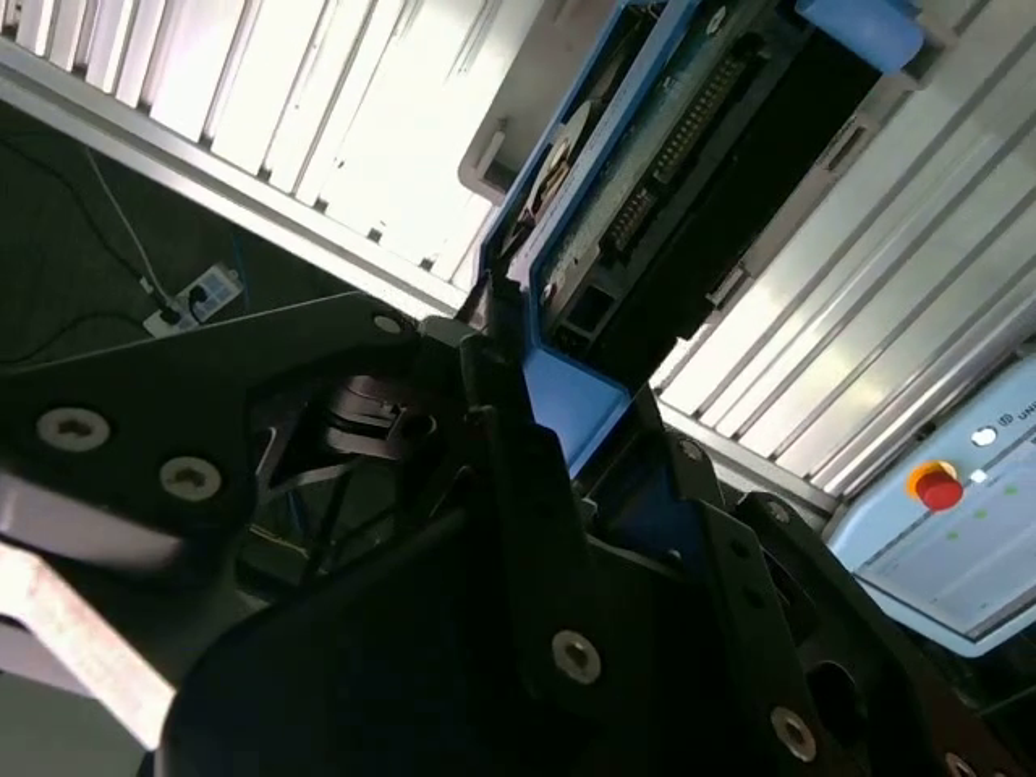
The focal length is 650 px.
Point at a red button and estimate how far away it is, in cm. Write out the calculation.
Location: (941, 492)
Opposite edges: (924, 476), (954, 506)
Apparent size = sqrt((954 - 924)^2 + (506 - 476)^2) = 42 px
True size: about 3.0 cm
Depth = focal length * true size / apparent size = 650 * 3.0 / 42 = 46.4 cm
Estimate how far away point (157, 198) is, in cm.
124.9
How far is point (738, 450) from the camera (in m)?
0.524
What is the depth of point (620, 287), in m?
0.113
